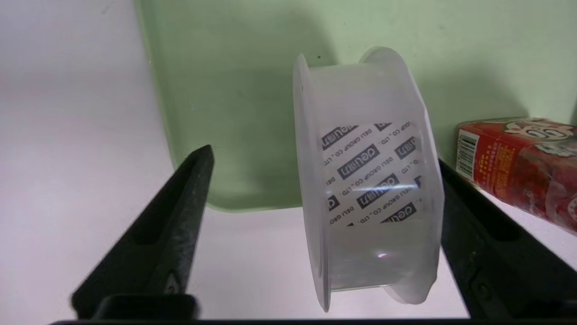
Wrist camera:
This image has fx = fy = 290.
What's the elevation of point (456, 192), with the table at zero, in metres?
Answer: about 0.090 m
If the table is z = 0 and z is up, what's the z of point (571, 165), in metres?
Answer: about 0.072 m
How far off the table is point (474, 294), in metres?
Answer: about 0.110 m
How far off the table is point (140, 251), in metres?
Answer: about 0.110 m
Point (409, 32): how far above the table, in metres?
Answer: about 0.000 m
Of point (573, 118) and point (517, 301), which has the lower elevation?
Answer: point (573, 118)
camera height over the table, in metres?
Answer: about 0.172 m
